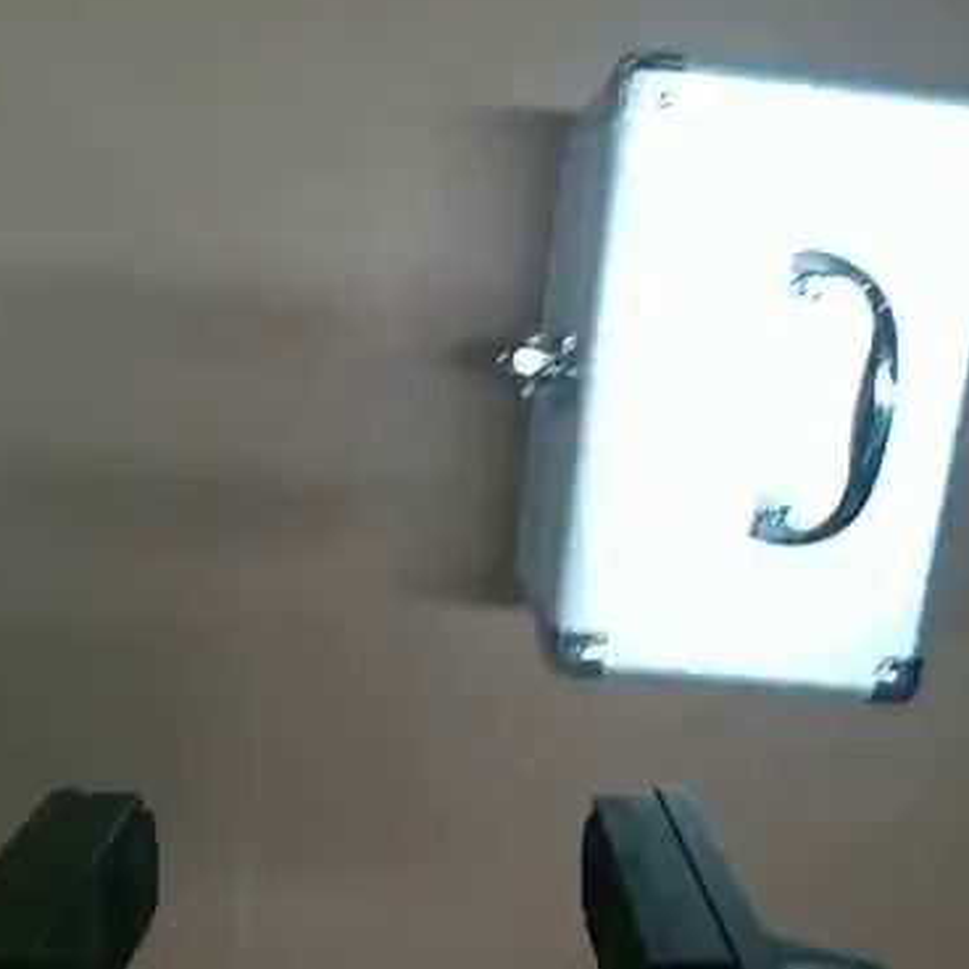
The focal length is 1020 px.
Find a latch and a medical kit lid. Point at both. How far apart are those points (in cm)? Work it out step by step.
Latch: pixel (535, 362), depth ≈ 45.2 cm
Medical kit lid: pixel (693, 462), depth ≈ 42.6 cm
Difference in the image plane ≈ 7.8 cm
Depth difference = 45.2 − 42.6 = 2.6 cm
Straight-line distance = √(difference in the image plane² + depth difference²) = √(7.8² + 2.6²) = 8.2 cm
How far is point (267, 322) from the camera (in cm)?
53.6
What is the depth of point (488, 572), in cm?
56.5
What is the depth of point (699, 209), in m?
0.409
